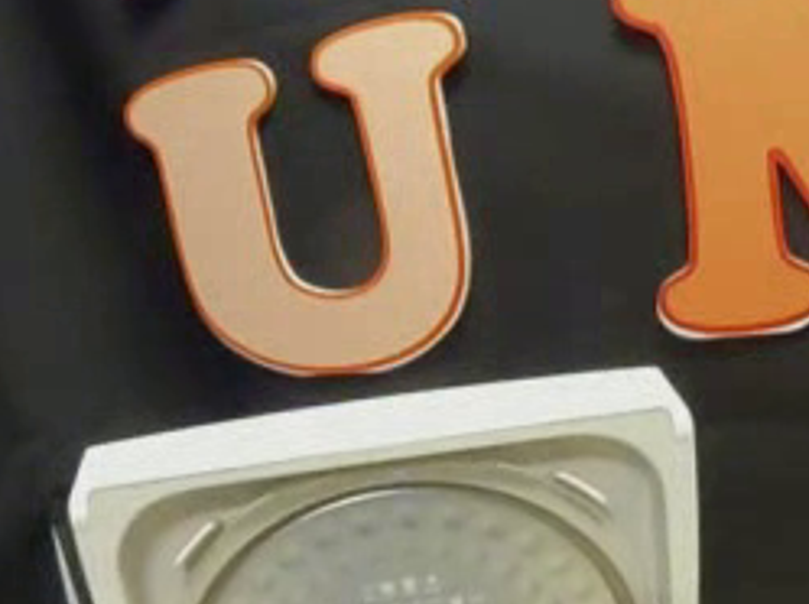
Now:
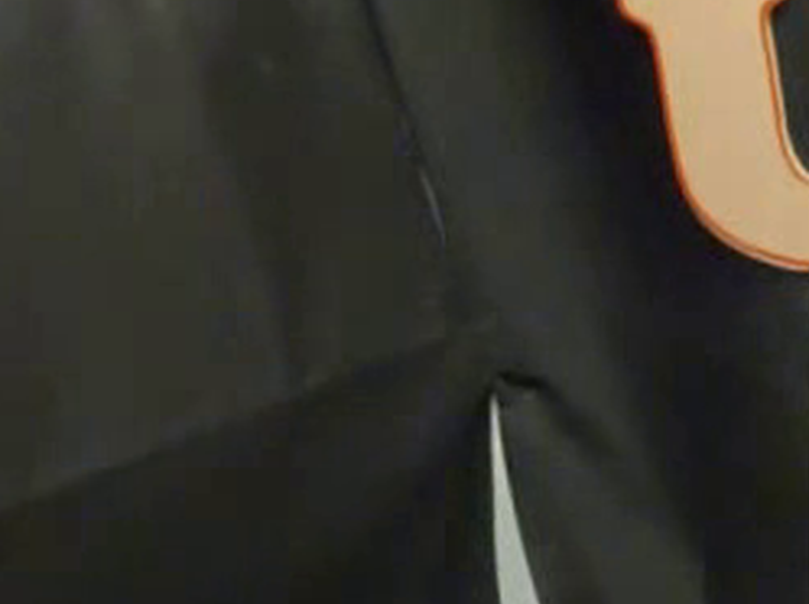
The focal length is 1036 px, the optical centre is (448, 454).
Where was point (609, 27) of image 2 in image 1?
[121, 145]
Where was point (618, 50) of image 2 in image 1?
[131, 167]
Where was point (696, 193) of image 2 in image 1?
[206, 306]
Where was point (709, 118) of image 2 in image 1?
[210, 231]
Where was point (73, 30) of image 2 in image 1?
out of view
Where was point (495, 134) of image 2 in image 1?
[21, 256]
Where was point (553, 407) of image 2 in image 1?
hidden
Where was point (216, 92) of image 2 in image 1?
out of view
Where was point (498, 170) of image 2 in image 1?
[25, 291]
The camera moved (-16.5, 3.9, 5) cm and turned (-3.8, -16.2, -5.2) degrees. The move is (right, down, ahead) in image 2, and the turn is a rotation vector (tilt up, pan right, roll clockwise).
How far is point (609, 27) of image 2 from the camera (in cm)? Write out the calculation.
In image 1: (121, 145)
Lens distortion: too large to triangulate
Estimated depth ~ 88.3 cm
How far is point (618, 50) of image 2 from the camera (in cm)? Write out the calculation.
In image 1: (131, 167)
Lens distortion: too large to triangulate
Estimated depth ~ 88.6 cm
